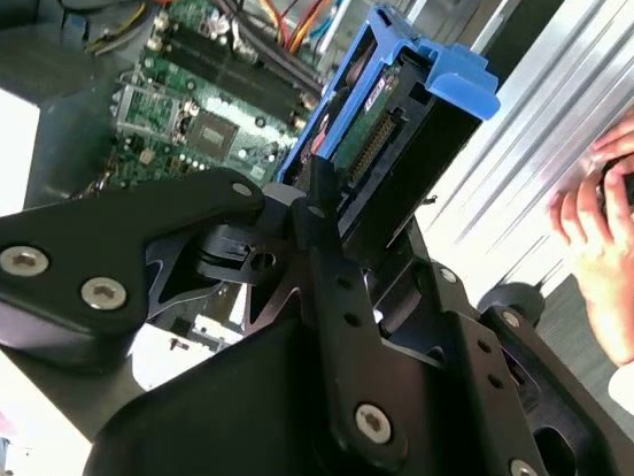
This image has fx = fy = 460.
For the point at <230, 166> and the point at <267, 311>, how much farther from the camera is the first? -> 37.1 centimeters.
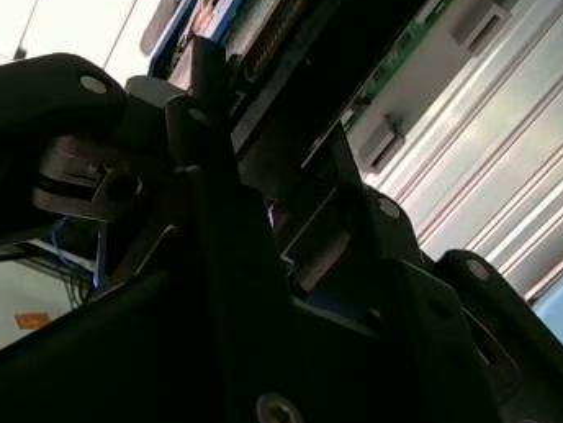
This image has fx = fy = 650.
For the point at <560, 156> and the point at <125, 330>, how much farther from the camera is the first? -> 44.2 centimeters.
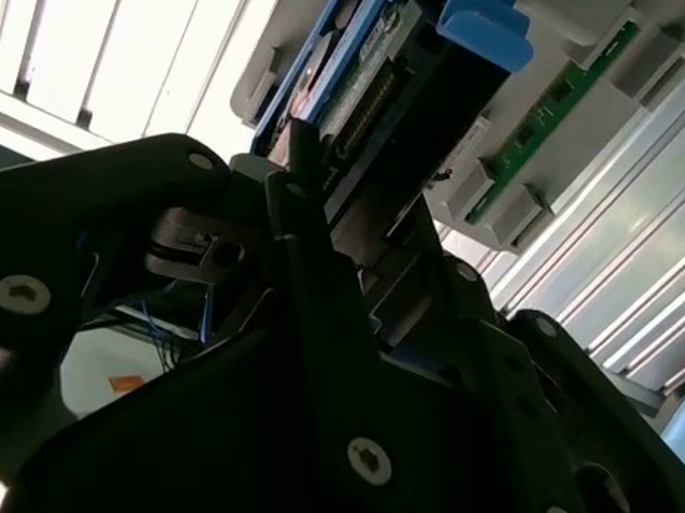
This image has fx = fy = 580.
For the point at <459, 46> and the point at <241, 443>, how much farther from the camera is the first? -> 4.5 centimeters.
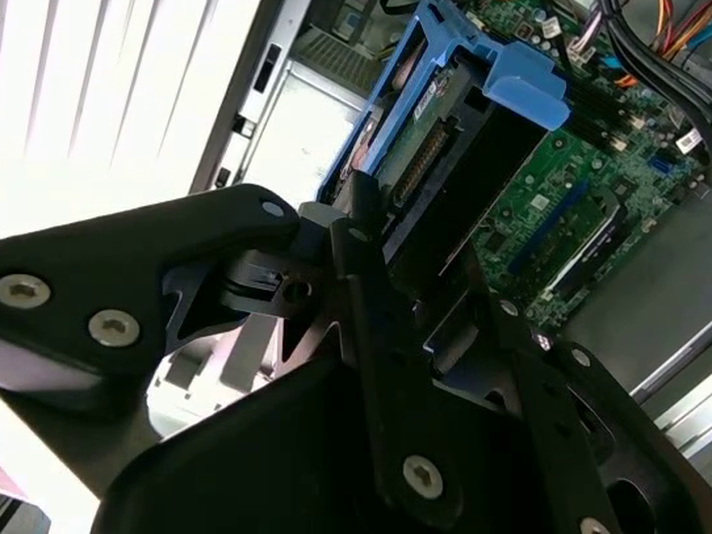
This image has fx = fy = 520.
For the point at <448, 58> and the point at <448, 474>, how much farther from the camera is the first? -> 7.0 centimeters.
